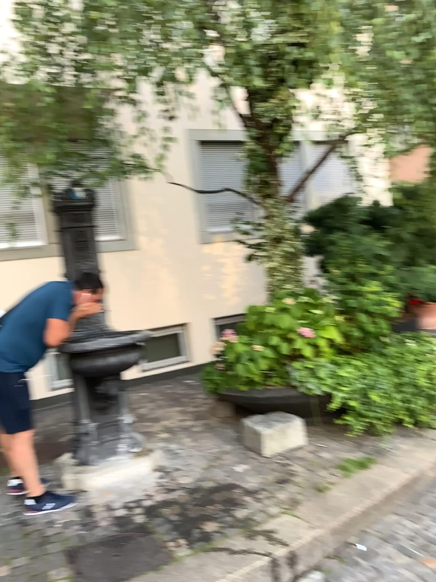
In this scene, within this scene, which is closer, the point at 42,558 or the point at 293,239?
the point at 42,558

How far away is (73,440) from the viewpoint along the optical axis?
3.98m

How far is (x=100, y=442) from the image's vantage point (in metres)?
3.84

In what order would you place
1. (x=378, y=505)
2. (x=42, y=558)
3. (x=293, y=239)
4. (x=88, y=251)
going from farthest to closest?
(x=293, y=239) → (x=88, y=251) → (x=378, y=505) → (x=42, y=558)

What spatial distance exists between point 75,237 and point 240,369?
63.7 inches

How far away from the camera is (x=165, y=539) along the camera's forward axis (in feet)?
9.21

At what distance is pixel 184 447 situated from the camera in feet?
13.5

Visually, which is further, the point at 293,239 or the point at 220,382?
the point at 293,239

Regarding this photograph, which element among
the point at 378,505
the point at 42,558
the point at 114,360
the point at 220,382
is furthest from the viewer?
the point at 220,382

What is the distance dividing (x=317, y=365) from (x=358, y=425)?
0.53m

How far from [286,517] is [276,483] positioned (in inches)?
16.3

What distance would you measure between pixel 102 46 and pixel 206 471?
2.72 m

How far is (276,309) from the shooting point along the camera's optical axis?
4.22 metres

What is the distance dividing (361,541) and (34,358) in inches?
86.3

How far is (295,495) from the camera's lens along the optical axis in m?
3.17

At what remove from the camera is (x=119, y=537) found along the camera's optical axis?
113 inches

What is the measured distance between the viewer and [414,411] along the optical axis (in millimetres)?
3940

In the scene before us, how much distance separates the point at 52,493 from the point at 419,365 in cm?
290

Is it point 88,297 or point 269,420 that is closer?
point 88,297

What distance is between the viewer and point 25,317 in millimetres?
3172

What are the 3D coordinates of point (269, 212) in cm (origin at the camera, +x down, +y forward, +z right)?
(-73, 486, 48)

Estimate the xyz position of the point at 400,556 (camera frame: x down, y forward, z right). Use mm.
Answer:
(1372, 2654, 941)

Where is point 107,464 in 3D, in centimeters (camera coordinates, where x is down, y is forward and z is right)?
(125, 372, -79)
